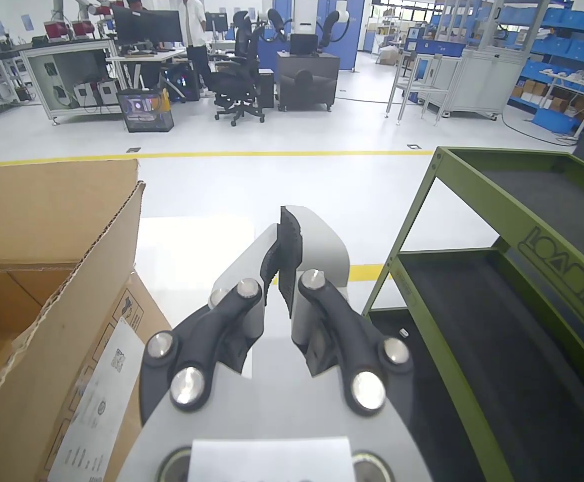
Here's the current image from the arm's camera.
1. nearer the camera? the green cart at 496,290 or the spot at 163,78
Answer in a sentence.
The green cart at 496,290 is in front.
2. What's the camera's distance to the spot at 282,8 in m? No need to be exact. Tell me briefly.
Depth: 2.5 metres.
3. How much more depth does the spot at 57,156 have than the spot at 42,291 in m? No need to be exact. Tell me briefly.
by 1.8 metres
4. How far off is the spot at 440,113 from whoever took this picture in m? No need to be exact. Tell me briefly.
3.0 metres from the camera.
